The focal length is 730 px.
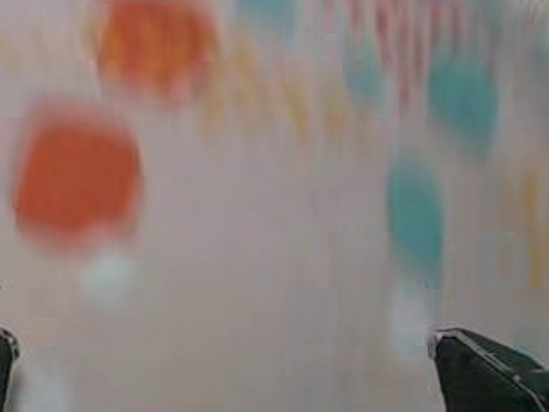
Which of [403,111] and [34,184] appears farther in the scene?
[403,111]

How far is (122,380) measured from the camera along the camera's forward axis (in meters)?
0.128

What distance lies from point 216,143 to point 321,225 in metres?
0.029

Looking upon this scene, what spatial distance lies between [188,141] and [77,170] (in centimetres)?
2.6

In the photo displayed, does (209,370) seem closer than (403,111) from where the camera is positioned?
Yes

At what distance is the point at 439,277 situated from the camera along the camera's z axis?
173 mm

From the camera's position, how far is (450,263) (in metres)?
0.178

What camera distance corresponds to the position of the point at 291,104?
175mm

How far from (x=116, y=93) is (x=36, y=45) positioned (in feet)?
0.063

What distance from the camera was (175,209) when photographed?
0.148 metres

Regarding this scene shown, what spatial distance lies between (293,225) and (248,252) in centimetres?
1.3

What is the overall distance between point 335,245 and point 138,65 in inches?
2.31

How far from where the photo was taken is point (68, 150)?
0.144 metres

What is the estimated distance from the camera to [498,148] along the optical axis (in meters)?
0.221

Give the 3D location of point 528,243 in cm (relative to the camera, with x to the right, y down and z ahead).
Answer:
(6.6, 1.0, 20.1)

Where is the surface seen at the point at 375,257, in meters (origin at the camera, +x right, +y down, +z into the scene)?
(0.022, 0.012, 0.166)

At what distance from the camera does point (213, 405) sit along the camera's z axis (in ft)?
0.436

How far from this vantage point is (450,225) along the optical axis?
185mm

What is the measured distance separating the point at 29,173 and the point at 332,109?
77 millimetres

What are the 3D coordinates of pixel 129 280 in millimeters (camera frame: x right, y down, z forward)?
(-28, 14, 136)
